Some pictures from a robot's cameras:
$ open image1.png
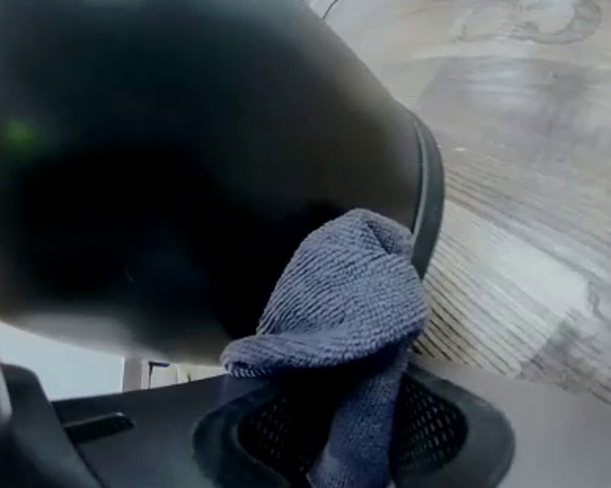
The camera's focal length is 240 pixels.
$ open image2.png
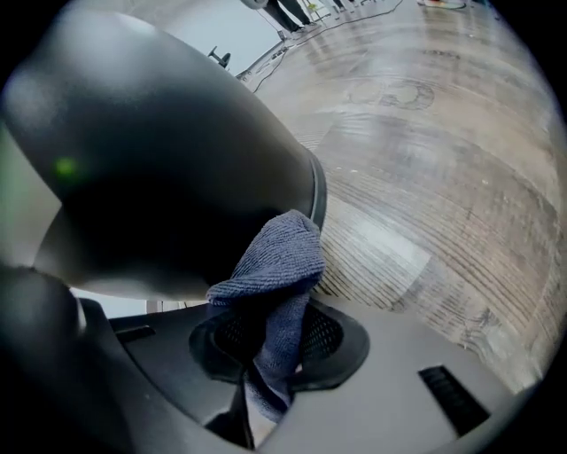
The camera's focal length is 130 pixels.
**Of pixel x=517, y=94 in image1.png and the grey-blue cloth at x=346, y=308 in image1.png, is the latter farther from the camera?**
No.

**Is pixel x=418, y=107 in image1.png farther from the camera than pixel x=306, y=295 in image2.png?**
Yes.

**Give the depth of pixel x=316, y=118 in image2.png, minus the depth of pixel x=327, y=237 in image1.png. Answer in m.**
0.088

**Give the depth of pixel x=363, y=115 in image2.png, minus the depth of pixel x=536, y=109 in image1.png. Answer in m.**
0.037

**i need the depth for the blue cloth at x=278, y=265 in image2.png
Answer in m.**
0.058

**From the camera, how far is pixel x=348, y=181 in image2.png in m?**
0.107

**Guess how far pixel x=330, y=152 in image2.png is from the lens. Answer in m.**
0.126

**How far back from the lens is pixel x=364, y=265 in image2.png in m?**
0.084

